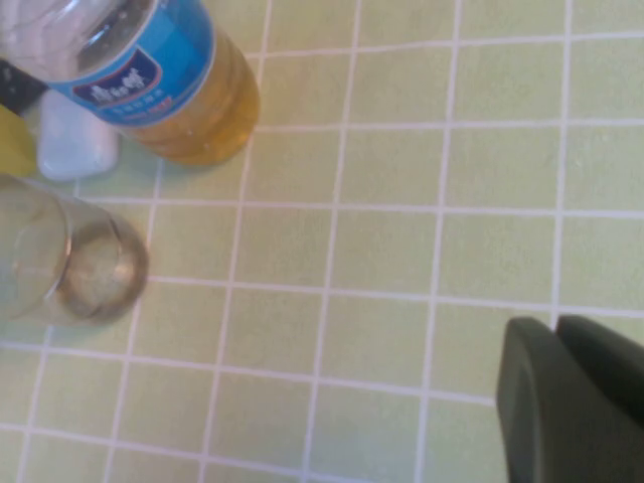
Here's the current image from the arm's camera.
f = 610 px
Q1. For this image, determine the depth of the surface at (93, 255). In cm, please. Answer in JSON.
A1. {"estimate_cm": 28}

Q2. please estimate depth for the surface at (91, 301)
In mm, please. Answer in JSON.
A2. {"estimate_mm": 289}

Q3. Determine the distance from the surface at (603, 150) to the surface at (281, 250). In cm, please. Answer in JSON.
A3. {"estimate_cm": 16}

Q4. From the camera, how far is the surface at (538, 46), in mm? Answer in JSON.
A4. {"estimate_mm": 290}

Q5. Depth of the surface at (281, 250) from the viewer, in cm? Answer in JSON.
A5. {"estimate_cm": 31}

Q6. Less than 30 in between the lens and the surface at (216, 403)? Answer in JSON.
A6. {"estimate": true}

